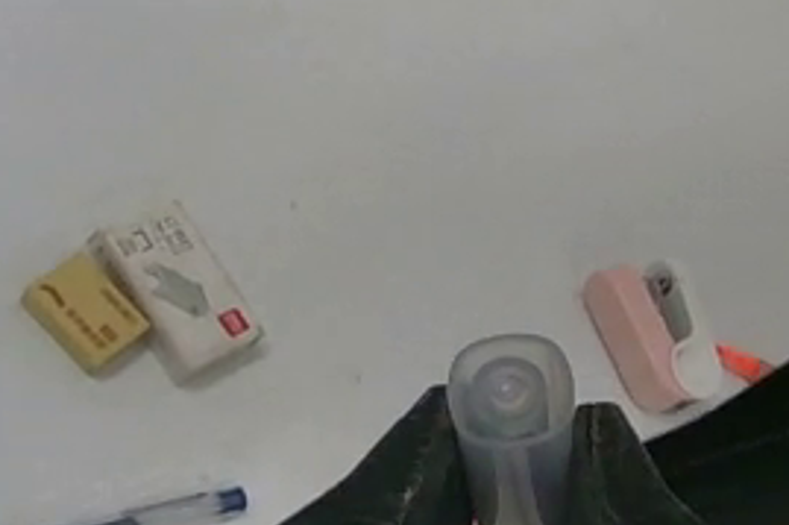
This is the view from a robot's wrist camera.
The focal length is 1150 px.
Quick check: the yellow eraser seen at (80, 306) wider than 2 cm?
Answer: yes
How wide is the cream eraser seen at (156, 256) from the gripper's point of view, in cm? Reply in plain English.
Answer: A gripper closing on the cream eraser seen at (156, 256) needs an opening of about 2.9 cm.
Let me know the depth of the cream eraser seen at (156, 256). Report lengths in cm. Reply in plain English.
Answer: The camera sees the cream eraser seen at (156, 256) at a depth of 36.4 cm.
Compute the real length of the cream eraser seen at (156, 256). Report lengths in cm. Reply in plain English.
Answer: The longest visible dimension of the cream eraser seen at (156, 256) is 5.2 cm.
